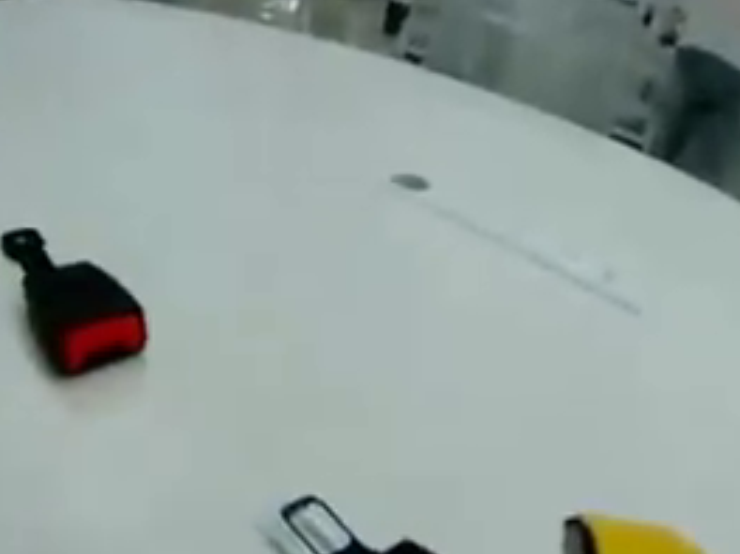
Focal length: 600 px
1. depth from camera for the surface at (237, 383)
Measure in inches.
That's 11.6 in.
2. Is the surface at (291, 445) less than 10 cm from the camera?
No.
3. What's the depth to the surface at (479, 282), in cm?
The depth is 44.8 cm.
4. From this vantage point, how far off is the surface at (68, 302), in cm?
It's 27.0 cm away.
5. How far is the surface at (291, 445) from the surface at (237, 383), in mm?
Around 48 mm.
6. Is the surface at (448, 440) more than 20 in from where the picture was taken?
No.
